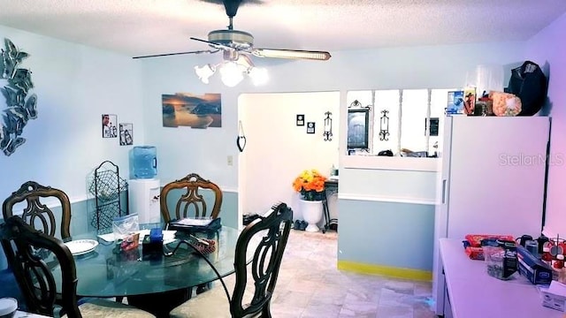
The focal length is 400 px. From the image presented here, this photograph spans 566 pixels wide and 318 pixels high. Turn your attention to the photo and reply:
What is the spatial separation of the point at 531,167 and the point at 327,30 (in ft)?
5.61

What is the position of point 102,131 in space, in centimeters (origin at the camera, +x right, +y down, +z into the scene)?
(-180, -28, 400)

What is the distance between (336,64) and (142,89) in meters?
2.18

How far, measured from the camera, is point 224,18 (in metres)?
2.76

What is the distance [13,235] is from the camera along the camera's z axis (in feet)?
5.81

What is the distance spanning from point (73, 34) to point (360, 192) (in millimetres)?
2857

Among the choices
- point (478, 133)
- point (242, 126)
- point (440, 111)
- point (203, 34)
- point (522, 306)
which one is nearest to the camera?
point (522, 306)

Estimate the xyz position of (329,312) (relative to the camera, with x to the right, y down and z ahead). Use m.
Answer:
(0.36, 1.19, 3.12)

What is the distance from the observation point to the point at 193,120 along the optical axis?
440cm

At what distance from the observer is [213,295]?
2.36 meters

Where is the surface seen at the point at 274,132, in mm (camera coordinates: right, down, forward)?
(-117, -376, 5625)

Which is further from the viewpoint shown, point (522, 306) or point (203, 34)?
point (203, 34)

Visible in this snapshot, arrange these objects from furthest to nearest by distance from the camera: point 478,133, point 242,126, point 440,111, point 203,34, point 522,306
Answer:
point 242,126, point 440,111, point 203,34, point 478,133, point 522,306

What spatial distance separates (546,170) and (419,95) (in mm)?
1617

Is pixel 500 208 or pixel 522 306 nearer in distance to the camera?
pixel 522 306

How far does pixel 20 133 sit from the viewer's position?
321cm

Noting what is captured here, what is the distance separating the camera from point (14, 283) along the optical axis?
2531mm

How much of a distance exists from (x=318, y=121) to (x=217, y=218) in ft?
9.28

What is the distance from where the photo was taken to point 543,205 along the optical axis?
8.94 feet

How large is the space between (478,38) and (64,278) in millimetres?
3322

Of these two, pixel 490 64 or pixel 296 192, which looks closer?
pixel 490 64

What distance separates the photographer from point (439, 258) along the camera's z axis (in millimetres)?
2975

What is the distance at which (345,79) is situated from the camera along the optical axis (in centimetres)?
385
